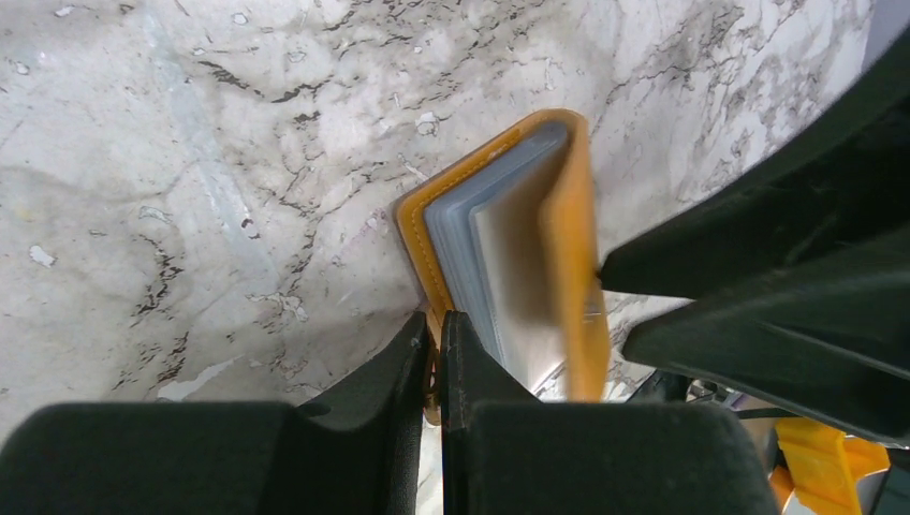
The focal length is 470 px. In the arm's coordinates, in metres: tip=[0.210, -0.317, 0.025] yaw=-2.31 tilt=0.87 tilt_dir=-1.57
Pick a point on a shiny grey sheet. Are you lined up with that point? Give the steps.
Shiny grey sheet: pixel (520, 268)
Where the gripper would land if it went straight down: (409, 306)
Gap right in the image ≈ 0.024 m
Gap up in the image ≈ 0.015 m
Image right, in the arm's axes = (cos(yaw), sin(yaw)) = (cos(-2.31), sin(-2.31)) = (-0.674, -0.739)
Image up, in the arm's axes = (-sin(yaw), cos(yaw)) = (0.739, -0.674)
Move = gap right · image right + gap up · image up = 0.024 · (-0.674, -0.739) + 0.015 · (0.739, -0.674) = (-0.005, -0.028) m
Goal = tip + move = (0.210, -0.317) + (-0.005, -0.028) = (0.205, -0.345) m
Distance to move = √((-0.005)² + (-0.028)²) = 0.028 m
Lined up (within 0.02 m)? 0.028 ≥ 0.02, so no
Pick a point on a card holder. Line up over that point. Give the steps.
Card holder: pixel (572, 204)
Where the gripper would land if it went straight down: (409, 306)
Gap right in the image ≈ 0.032 m
Gap up in the image ≈ 0.037 m
Image right, in the arm's axes = (cos(yaw), sin(yaw)) = (cos(-2.31), sin(-2.31)) = (-0.674, -0.739)
Image up, in the arm's axes = (-sin(yaw), cos(yaw)) = (0.739, -0.674)
Move = gap right · image right + gap up · image up = 0.032 · (-0.674, -0.739) + 0.037 · (0.739, -0.674) = (0.006, -0.049) m
Goal = tip + move = (0.210, -0.317) + (0.006, -0.049) = (0.216, -0.366) m
Distance to move = √(0.006² + (-0.049)²) = 0.049 m
Lined up already (within 0.02 m)? 0.049 ≥ 0.02, so no
